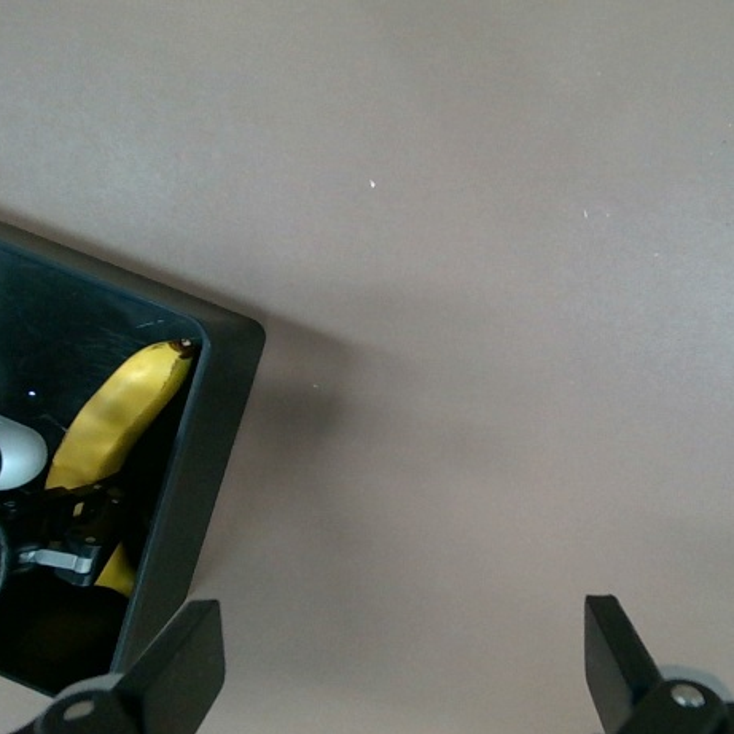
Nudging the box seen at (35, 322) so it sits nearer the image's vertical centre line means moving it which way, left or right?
right
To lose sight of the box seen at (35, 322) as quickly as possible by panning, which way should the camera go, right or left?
right
